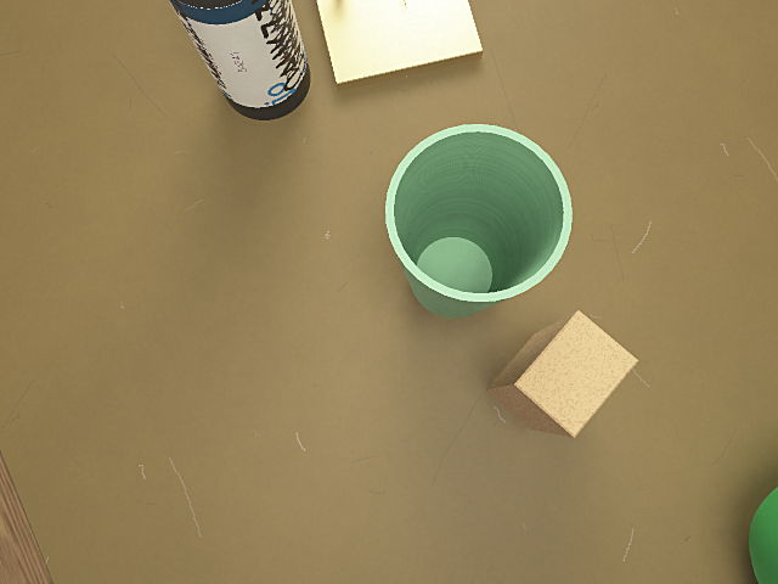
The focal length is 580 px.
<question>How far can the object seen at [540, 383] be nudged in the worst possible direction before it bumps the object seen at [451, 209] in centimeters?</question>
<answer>2.1</answer>
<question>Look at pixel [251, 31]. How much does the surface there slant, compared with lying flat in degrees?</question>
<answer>90</answer>
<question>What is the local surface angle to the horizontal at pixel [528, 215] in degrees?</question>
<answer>84</answer>
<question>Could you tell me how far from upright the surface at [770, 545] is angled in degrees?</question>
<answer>10</answer>
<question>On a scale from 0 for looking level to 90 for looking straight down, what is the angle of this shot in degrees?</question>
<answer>79</answer>
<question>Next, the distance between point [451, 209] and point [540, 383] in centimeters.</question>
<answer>9.7</answer>
